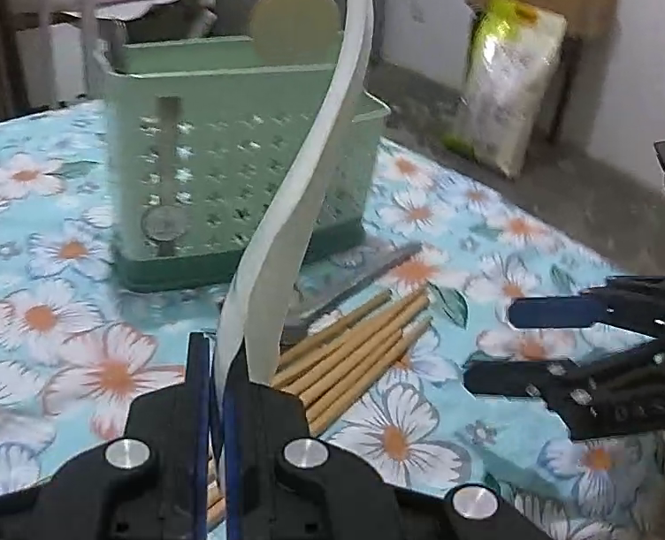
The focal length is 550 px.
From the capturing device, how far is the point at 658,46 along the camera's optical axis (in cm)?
152.8

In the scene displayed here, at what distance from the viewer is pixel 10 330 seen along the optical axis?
258 mm

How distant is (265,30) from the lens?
12.15 inches

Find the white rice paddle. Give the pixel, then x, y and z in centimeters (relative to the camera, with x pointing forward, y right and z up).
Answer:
[303, 202], at (13.1, -0.7, 1.6)

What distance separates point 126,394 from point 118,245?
0.119 meters

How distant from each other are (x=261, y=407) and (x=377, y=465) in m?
0.169

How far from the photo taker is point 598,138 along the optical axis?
6.058 feet

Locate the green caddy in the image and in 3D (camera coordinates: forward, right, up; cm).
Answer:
(241, 149), at (29.7, -5.0, 6.7)

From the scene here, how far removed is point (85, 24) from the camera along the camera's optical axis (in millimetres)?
931

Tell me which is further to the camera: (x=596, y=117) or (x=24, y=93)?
(x=596, y=117)

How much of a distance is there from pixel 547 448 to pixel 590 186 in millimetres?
1662

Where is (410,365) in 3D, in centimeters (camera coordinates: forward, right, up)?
(30.8, 4.6, -5.5)

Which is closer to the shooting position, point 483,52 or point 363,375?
point 363,375

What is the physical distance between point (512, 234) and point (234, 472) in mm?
387

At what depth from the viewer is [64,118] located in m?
0.459

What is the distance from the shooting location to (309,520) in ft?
0.241

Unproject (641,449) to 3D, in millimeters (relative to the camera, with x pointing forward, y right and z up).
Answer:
(267, 183, -105)

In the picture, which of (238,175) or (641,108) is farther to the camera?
(641,108)

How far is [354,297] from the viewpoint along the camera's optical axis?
0.346m
